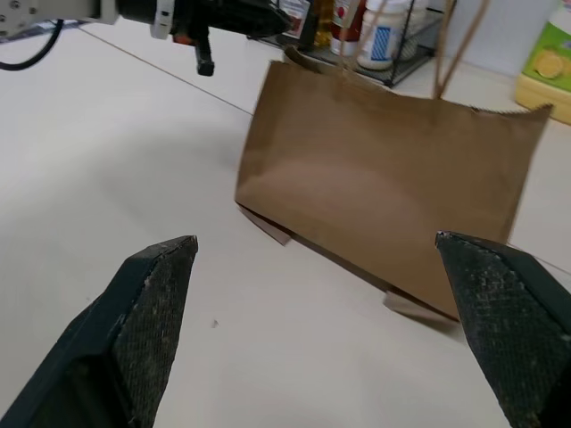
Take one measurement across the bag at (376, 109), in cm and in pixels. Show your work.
Real span ≈ 18.9 cm
Endpoints: (287, 63), (522, 186)
Span in the image = √((522 − 287)² + (186 − 63)²) = 265 px
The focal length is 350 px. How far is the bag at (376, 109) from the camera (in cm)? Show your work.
Distance = focal length × real span ÷ span in the image = 350 × 18.9 ÷ 265 = 25.0 cm
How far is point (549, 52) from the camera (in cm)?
46.4
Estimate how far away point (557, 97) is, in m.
0.47
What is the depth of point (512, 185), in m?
0.22
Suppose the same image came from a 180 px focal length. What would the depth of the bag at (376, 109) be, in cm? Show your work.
Distance = focal length × real span ÷ span in the image = 180 × 18.9 ÷ 265 = 12.8 cm
